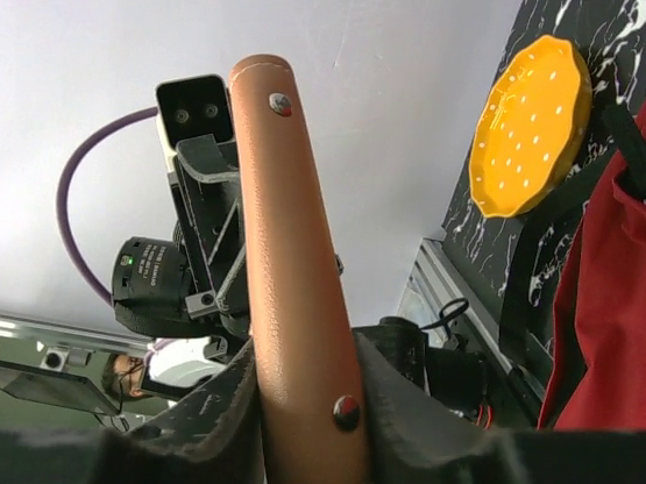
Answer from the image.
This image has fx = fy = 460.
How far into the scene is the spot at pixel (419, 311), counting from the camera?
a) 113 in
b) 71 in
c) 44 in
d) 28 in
d
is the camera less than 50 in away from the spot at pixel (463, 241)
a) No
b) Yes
b
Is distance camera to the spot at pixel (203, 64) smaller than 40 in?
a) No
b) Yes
b
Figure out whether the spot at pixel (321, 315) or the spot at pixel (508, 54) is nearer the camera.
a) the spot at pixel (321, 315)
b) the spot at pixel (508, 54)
a
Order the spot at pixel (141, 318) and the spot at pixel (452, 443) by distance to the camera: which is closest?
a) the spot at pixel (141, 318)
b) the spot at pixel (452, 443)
b
